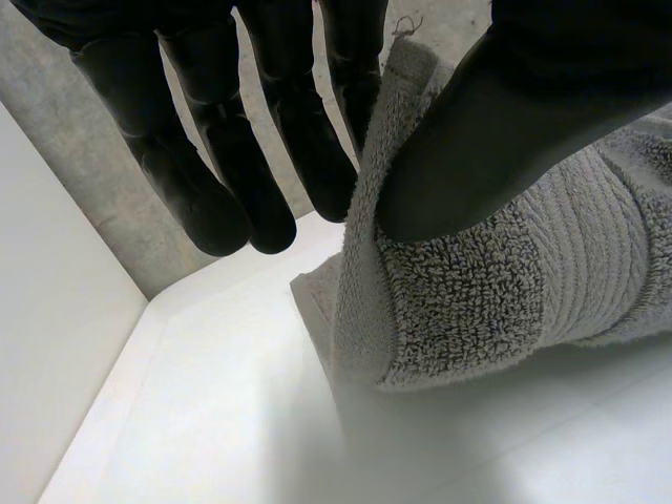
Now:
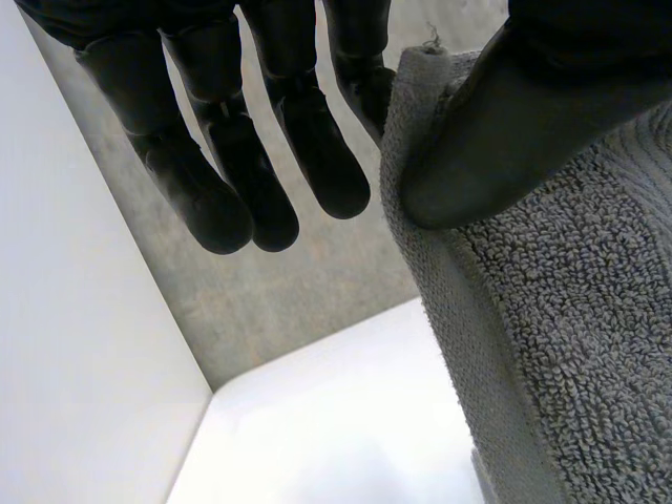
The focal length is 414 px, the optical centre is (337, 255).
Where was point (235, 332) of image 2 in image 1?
[165, 238]
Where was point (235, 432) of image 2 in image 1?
[165, 331]
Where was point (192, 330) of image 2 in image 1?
[117, 239]
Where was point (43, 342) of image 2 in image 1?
out of view
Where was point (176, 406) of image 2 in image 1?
[103, 313]
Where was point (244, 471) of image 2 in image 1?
[169, 364]
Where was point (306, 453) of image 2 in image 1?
[228, 339]
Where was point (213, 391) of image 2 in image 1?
[149, 299]
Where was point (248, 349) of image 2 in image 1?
[181, 255]
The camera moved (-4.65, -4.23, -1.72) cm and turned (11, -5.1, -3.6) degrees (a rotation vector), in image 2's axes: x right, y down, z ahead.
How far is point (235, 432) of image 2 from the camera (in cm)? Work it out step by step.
Same point in image 1: (165, 331)
Lens distortion: small
Corrected for the turn = (165, 331) rotated by (-11, 5.1, 3.6) degrees = (192, 403)
Shift in x = 192 - 235 = -43 px
Pixels from centre = 192 - 337 = -145 px
Depth = (focal length * move right - pixels from centre * move ahead) / shift = (414 * (-4.65) - (-145) * (-1.72)) / (-43) = (-1925.1 - 249.4) / (-43) = -2174.5 / (-43) = 50.6 cm
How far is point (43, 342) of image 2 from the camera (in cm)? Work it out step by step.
Same point in image 1: out of view, so can't triangulate
Depth by eye ~ 37.6 cm
